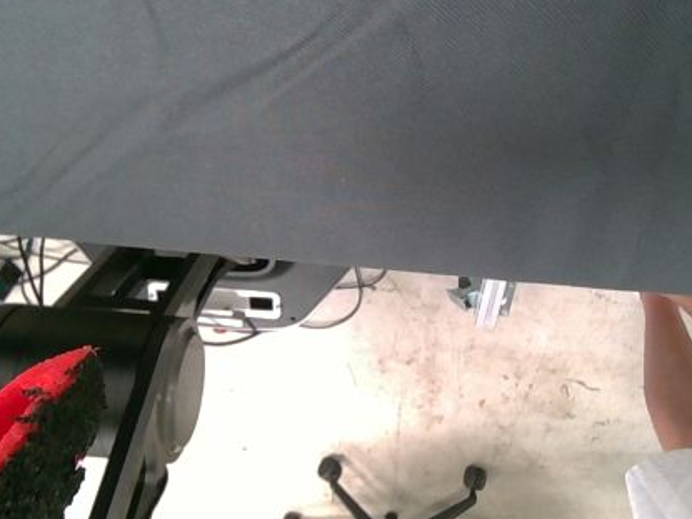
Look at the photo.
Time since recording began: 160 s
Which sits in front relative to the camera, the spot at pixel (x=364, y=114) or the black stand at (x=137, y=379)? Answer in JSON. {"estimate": "spot at pixel (x=364, y=114)"}
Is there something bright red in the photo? Yes, there is something bright red at the lower left.
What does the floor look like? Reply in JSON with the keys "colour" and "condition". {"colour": "pale beige", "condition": "stained and scuffed"}
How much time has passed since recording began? 160 seconds have passed since recording began.
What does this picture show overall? A dark grey fabric-like surface fills the top of the view, with black mechanical parts at the left, a stained pale floor with the legs of a wheeled base below, and part of a person's arm or leg at the right edge.
